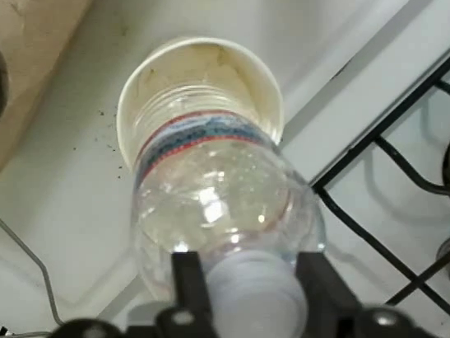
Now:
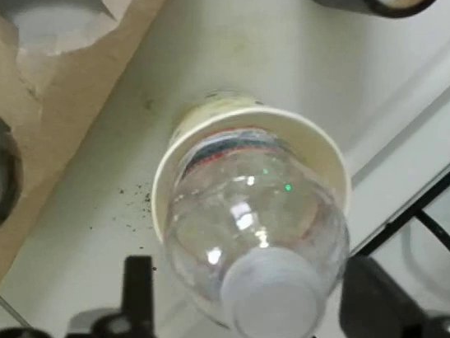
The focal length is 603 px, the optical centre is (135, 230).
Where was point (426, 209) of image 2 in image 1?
[384, 135]
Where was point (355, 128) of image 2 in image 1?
[313, 52]
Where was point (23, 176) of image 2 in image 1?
[9, 87]
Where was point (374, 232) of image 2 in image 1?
[336, 157]
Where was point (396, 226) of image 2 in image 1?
[356, 151]
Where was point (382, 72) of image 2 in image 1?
[336, 0]
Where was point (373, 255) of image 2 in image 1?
[338, 181]
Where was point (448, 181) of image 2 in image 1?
[404, 108]
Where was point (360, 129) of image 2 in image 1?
[318, 54]
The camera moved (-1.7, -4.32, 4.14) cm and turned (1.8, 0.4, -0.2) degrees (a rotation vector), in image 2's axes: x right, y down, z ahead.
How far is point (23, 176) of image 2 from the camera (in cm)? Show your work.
Same point in image 1: (9, 87)
Lens distortion: small
Corrected for the turn = (9, 87) rotated by (-1.8, -0.4, 0.2) degrees = (6, 106)
Parallax in y = 106 - 176 = -70 px
Pixels from centre = 106 - 230 = -124 px
Depth = (focal length * move down - pixels from centre * move ahead) / parallax = (603 * (-4.32) - (-124) * 4.14) / (-70) = (-2604.96 - (-513.36)) / (-70) = -2091.6 / (-70) = 29.9 cm
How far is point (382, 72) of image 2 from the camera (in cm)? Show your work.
Same point in image 1: (336, 0)
Lens distortion: small
Corrected for the turn = (336, 0) rotated by (-1.8, -0.4, 0.2) degrees = (330, 23)
Parallax in x = 330 - 382 = -52 px
Pixels from centre = 330 - 135 = 195 px
Depth = (focal length * move right - pixels from centre * move ahead) / parallax = (603 * (-1.7) - 195 * 4.14) / (-52) = (-1025.1 - 807.3) / (-52) = -1832.4 / (-52) = 35.2 cm
